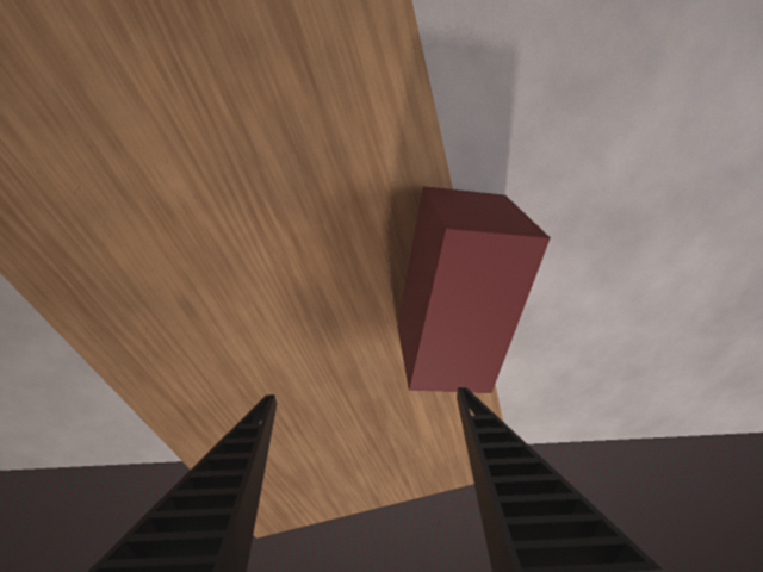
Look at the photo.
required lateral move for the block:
Right.
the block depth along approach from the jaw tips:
6.2 cm.
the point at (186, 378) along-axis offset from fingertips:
11.3 cm.
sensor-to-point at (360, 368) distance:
29.8 cm.
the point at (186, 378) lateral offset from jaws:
Left 13.4 cm.
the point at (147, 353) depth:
27.6 cm.
